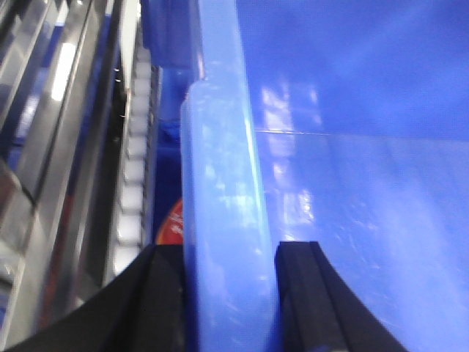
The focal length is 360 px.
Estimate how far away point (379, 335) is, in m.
0.069
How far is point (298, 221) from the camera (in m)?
0.293
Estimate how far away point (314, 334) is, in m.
0.071
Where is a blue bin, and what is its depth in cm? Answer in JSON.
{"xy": [226, 183], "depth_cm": 10.5}
